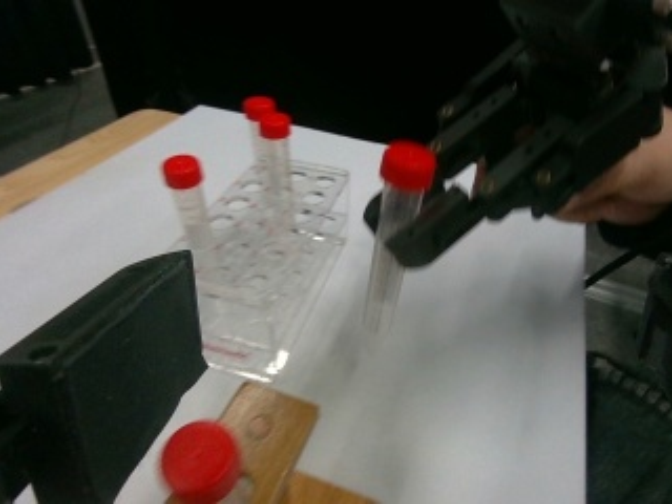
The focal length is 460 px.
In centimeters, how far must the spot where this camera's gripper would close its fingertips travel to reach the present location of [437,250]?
8.5

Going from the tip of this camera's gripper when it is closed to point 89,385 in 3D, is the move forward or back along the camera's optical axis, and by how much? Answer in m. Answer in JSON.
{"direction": "back", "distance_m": 0.049}

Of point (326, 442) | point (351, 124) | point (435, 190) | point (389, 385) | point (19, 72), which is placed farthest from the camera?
point (19, 72)

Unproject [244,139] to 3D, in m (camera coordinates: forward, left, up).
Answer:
(0.558, 0.108, 0.135)

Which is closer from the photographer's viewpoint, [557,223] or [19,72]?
[557,223]

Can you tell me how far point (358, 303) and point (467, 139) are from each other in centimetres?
17.8

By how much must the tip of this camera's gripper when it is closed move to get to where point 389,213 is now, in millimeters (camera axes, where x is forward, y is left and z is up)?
(75, -3, 24)

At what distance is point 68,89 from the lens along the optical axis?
2.247 metres

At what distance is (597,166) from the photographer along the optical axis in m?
0.176

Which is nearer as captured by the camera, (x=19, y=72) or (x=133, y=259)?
(x=133, y=259)

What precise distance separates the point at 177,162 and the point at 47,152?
71.10 inches

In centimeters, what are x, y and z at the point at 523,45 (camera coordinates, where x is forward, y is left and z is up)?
(20.7, -8.8, 9.7)

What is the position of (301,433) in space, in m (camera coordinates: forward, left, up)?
(0.181, 0.013, -0.071)

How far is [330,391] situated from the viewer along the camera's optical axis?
0.293 meters

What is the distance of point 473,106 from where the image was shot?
21.3 centimetres

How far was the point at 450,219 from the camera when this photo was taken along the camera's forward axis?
18.6 centimetres

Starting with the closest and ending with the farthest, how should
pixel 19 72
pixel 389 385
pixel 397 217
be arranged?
pixel 397 217, pixel 389 385, pixel 19 72

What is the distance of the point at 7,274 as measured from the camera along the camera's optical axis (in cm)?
37.7

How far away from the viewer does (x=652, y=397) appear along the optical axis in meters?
0.321

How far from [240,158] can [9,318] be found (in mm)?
269

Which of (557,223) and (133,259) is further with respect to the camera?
(557,223)

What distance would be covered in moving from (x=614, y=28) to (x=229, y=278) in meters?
0.222

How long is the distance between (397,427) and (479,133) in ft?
0.580

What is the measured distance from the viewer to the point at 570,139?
16.9cm

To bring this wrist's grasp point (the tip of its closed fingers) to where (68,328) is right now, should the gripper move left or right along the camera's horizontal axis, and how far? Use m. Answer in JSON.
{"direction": "left", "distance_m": 0.056}

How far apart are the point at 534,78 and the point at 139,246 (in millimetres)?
336

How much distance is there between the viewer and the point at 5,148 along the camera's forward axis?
1793 millimetres
